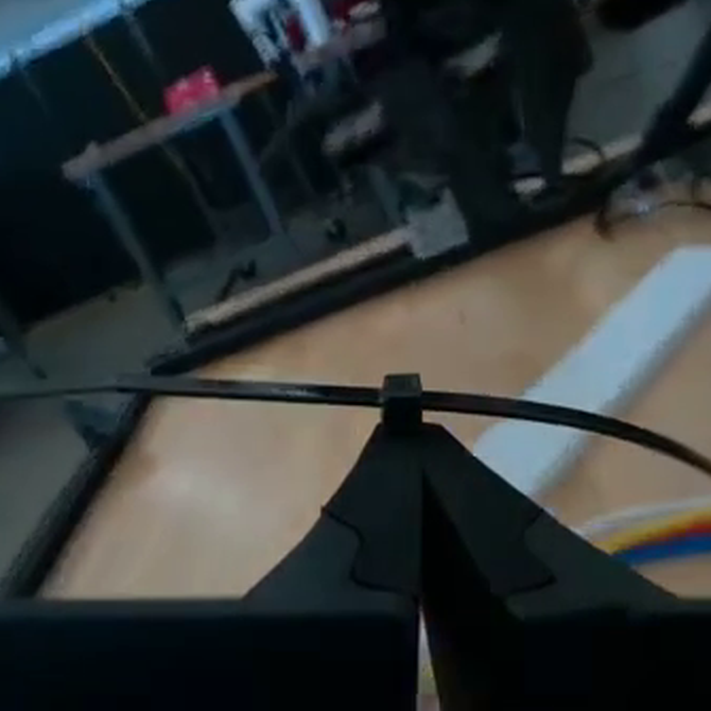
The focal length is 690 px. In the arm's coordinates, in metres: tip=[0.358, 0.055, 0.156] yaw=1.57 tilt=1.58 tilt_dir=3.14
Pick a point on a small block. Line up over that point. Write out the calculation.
Small block: pixel (400, 391)
Where the gripper would land: (422, 455)
Error right in the image ~ 0.001 m
Error up in the image ~ 0.001 m
Image right, in the arm's axes = (cos(yaw), sin(yaw)) = (cos(1.57), sin(1.57)) = (0.001, 1.000)
Image up, in the arm's axes = (-sin(yaw), cos(yaw)) = (-1.000, 0.001)
Move = error right * image right + error up * image up = 0.001 * (0.001, 1.000) + 0.001 * (-1.000, 0.001) = (-0.001, 0.001) m
New position = tip + move = (0.358, 0.055) + (-0.001, 0.001) = (0.357, 0.056) m
Distance to move = sqrt((-0.001)**2 + 0.001**2) = 0.001 m
Lined up before the move (within 0.02 m)? 0.001 < 0.02, so yes
